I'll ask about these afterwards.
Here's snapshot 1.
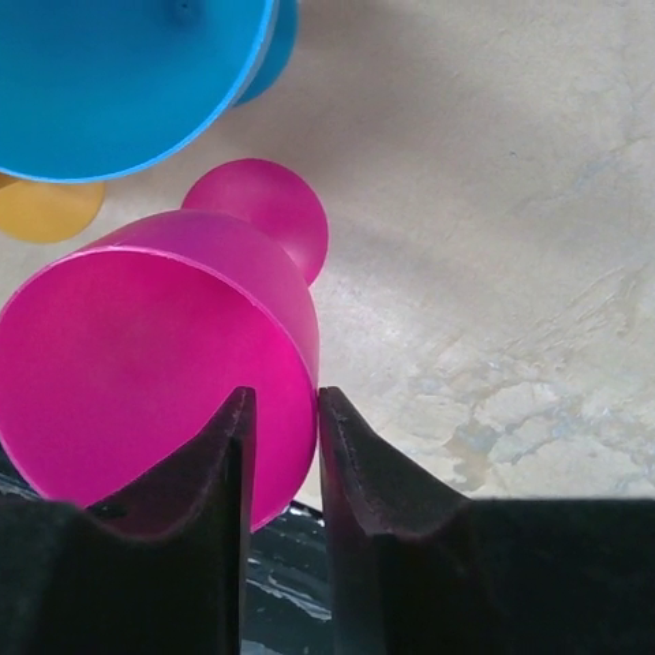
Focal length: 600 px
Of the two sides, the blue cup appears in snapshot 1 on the left.
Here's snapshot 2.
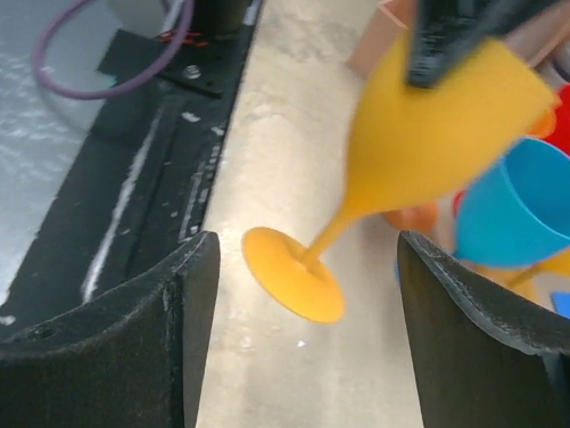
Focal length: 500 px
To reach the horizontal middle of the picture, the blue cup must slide left.
